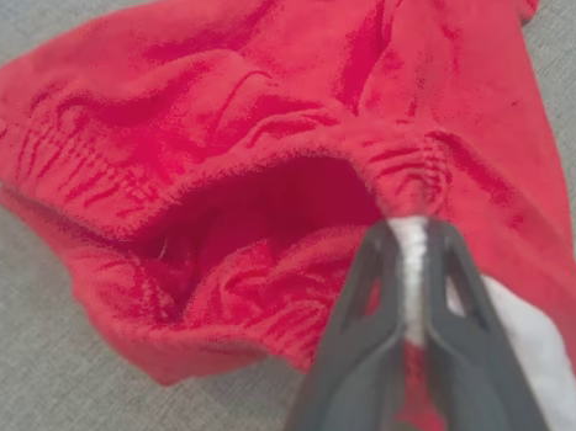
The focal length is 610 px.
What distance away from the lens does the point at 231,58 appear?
189 millimetres

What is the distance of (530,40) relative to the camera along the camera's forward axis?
24.3cm

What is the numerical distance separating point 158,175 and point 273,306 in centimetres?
5.2

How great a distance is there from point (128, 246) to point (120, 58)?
5.8cm

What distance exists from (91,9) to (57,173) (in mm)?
119

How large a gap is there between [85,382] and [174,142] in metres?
0.076

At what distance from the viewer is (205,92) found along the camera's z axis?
7.24 inches

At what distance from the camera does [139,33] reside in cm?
19.4

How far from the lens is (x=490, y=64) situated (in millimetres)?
196

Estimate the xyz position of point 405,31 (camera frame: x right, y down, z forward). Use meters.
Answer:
(0.038, -0.061, 0.196)

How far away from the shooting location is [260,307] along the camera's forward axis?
6.11 inches

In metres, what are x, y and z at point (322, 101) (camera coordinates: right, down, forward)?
(0.010, -0.034, 0.185)

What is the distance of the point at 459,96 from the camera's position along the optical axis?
19.3cm

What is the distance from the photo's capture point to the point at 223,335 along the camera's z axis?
0.153 metres

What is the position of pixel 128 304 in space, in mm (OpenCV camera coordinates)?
(-38, 22, 166)

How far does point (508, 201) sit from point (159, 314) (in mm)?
95

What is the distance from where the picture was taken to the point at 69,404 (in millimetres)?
197
